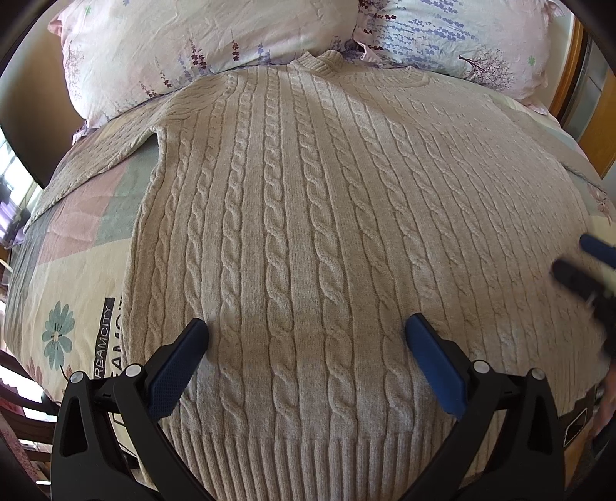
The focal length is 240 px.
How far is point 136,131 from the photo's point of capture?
0.708 feet

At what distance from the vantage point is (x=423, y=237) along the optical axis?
129 mm

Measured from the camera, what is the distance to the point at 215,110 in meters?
0.20

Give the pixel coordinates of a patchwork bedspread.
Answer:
(73, 270)

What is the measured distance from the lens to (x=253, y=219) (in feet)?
0.46

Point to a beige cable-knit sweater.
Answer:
(308, 239)

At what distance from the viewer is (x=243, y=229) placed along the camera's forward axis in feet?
0.45

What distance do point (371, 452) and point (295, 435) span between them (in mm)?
38

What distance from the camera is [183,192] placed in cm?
15.2

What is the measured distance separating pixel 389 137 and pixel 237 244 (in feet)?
0.48

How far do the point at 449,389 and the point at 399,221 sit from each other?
0.10 m

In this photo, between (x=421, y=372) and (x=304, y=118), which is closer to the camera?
(x=421, y=372)

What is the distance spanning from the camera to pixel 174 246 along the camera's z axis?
0.13 metres

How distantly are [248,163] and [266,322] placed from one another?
11.3cm

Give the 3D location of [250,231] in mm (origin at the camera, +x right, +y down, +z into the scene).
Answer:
(-33, -12, 135)

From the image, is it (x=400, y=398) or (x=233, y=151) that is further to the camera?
(x=233, y=151)

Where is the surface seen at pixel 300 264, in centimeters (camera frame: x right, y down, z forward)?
(-0.4, 0.7, 12.4)

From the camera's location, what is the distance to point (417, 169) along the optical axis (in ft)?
0.51

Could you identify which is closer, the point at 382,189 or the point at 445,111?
the point at 382,189
